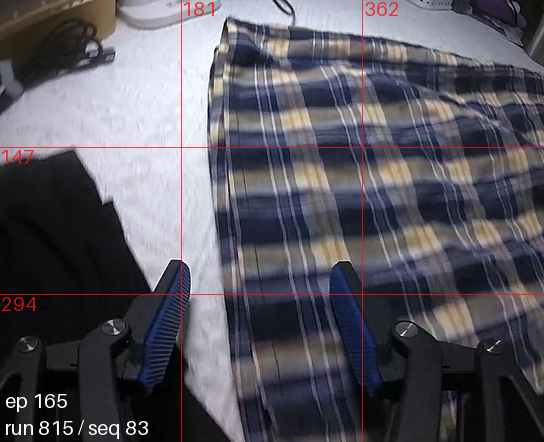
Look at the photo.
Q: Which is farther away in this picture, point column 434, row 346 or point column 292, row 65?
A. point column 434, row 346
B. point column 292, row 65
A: B. point column 292, row 65
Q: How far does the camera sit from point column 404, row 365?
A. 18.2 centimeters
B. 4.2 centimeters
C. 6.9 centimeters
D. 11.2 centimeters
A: C. 6.9 centimeters
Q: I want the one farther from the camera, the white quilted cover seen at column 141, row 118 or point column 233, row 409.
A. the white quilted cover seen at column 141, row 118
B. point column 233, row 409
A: A. the white quilted cover seen at column 141, row 118
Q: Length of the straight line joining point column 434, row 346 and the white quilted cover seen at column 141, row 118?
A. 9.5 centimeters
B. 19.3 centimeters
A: B. 19.3 centimeters
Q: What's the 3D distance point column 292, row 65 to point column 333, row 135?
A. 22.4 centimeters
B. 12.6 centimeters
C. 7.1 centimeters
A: C. 7.1 centimeters
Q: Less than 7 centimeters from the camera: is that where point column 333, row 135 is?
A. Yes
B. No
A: B. No
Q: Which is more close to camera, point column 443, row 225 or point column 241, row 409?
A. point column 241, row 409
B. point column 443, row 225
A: A. point column 241, row 409
